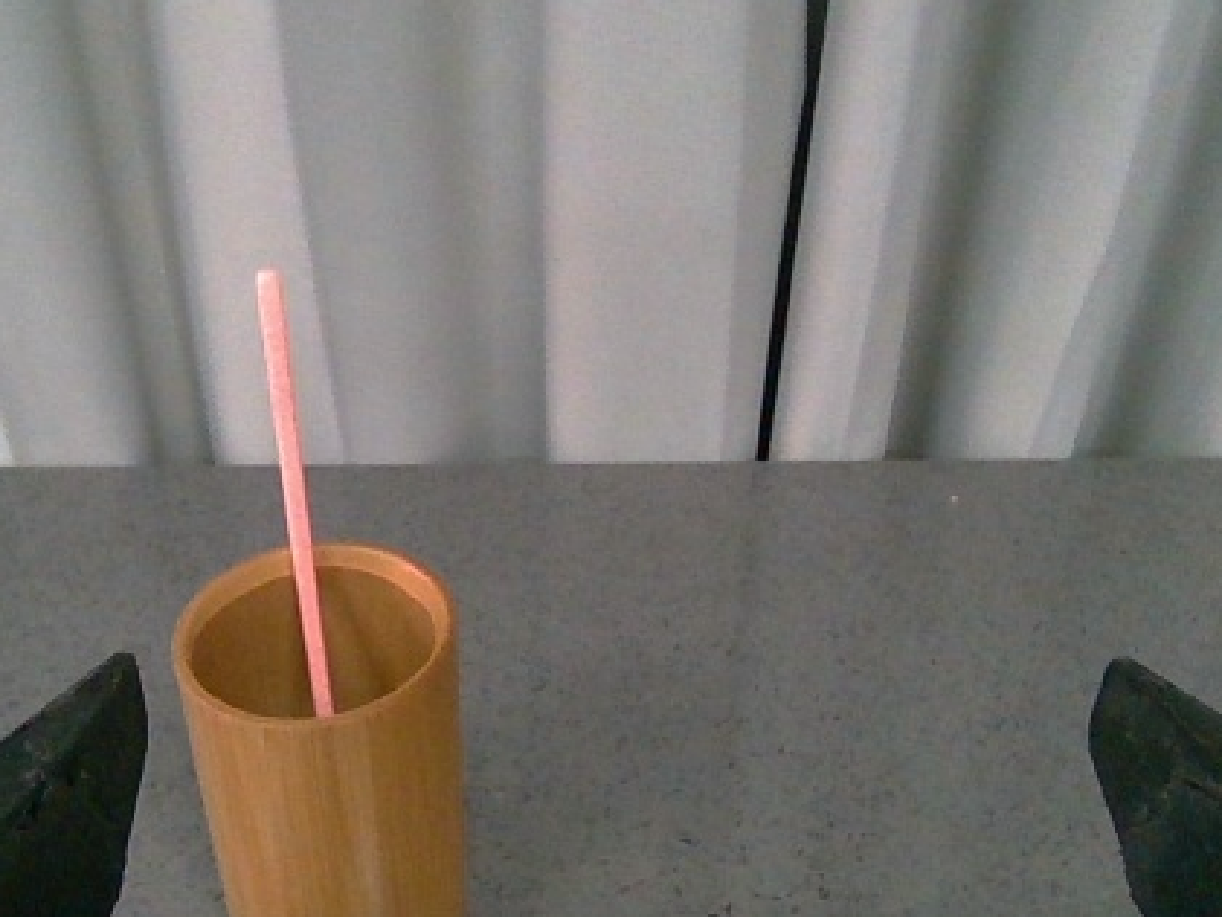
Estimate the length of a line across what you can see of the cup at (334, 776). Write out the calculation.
True size ≈ 7.5 cm
Opposite edges: (198, 783), (459, 770)
Size in pixels = √((459 − 198)² + (783 − 770)²) = 261 px
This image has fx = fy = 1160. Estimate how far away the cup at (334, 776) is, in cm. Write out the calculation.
Depth = focal length × true size / size in pixels = 1160 × 7.5 / 261 = 33.3 cm
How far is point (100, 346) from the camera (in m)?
0.630
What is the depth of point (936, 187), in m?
0.607
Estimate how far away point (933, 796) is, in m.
0.443
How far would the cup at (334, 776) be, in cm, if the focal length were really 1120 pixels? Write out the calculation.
Depth = focal length × true size / size in pixels = 1120 × 7.5 / 261 = 32.2 cm
